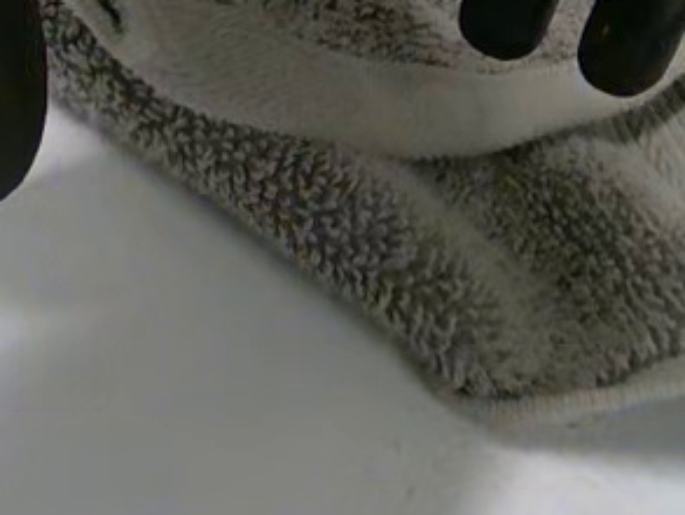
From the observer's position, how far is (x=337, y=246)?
14.5 cm

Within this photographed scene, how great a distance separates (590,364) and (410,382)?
32 mm

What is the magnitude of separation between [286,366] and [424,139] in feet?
0.16

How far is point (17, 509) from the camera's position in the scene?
108 millimetres

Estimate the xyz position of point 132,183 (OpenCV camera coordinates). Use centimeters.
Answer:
(-3.3, -1.2, 14.2)

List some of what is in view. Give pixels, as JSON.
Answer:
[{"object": "towel", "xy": [627, 223]}]

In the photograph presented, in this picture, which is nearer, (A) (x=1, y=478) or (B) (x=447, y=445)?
(A) (x=1, y=478)

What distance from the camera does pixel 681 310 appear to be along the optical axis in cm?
16.0

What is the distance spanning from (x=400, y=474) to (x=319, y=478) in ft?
0.04

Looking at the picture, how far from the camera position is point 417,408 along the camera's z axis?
13.9 centimetres

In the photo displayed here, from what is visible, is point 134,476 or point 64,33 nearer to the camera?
point 134,476

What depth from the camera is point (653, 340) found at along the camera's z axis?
15.7 cm

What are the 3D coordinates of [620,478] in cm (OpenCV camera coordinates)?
(4.2, 3.3, 14.7)

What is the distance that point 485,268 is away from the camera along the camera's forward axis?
15.3cm

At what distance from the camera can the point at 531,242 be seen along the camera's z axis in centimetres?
16.3

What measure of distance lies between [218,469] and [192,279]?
0.03 m

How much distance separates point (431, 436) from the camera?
0.14 meters
